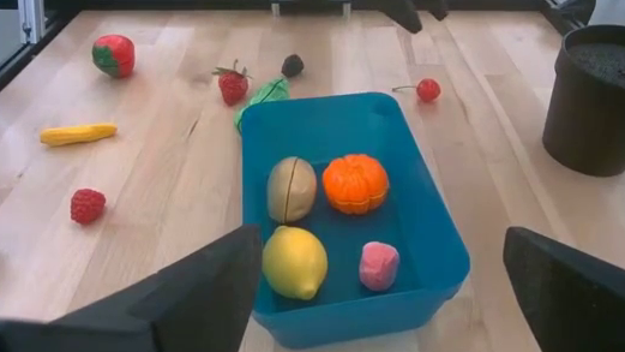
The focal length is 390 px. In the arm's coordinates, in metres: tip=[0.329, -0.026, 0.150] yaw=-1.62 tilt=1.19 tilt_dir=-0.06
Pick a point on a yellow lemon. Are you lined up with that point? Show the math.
Yellow lemon: at (292, 262)
Where the gripper would land if lowered vertically: below the image
Error right in the image ≈ -0.042 m
Error up in the image ≈ 0.084 m
Image right, in the arm's axes = (cos(yaw), sin(yaw)) = (cos(-1.62), sin(-1.62)) = (-0.049, -0.999)
Image up, in the arm's axes = (-sin(yaw), cos(yaw)) = (0.999, -0.049)
Move = error right × image right + error up × image up = -0.042 × (-0.049, -0.999) + 0.084 × (0.999, -0.049) = (0.086, 0.038) m
Target = tip + move = (0.329, -0.026) + (0.086, 0.038) = (0.415, 0.012) m
Distance to move = √(0.086² + 0.038²) = 0.094 m
Lined up (within 0.02 m)? 0.094 ≥ 0.02, so no
